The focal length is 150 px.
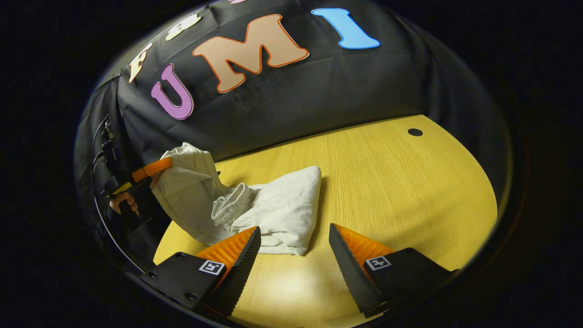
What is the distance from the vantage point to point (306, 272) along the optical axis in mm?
194

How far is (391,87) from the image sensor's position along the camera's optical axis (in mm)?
355

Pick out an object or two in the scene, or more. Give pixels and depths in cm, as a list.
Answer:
- yellow wooden table [392, 191]: 25.1 cm
- black cloth wall [319, 91]: 42.7 cm
- tabletop [415, 132]: 35.5 cm
- trousers [278, 212]: 25.8 cm

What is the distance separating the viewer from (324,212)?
11.31 inches

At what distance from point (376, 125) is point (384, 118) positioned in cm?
5.4

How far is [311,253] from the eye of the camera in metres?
0.223

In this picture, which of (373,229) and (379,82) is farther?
(379,82)

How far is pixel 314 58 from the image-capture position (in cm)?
34.4

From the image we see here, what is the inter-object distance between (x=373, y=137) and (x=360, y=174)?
190 millimetres

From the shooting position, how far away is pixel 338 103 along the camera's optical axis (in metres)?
0.448

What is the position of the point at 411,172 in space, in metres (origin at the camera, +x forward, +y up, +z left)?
(0.259, -0.013, -0.278)

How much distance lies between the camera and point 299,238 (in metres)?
0.218

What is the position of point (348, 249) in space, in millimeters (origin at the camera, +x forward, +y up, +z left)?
(91, -73, -44)

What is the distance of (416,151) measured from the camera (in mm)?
299

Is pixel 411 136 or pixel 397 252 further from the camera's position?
pixel 411 136

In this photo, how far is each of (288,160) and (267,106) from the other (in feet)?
0.782

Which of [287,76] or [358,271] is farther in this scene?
[287,76]

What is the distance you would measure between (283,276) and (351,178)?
28.5cm
